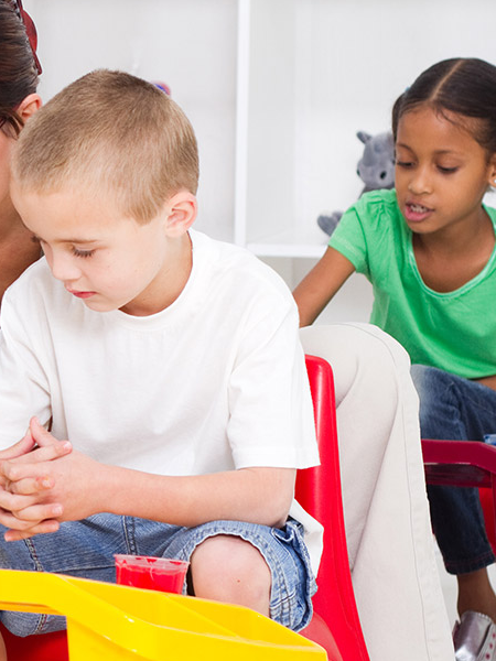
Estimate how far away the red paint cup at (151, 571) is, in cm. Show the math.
Endpoints: (115, 568), (186, 578)
Physical size ≈ 6.7 cm
Apparent size = sqrt((186 - 115)^2 + (578 - 568)^2) = 72 px
Focal length ≈ 2630 px
Depth = focal length * physical size / apparent size = 2630 * 6.7 / 72 = 244.7 cm
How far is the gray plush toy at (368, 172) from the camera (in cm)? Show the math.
Endpoints: (376, 134), (329, 237)
Physical size ≈ 20.0 cm
Apparent size = sqrt((376 - 329)^2 + (237 - 134)^2) = 113 px
Depth = focal length * physical size / apparent size = 2630 * 20.0 / 113 = 465.5 cm
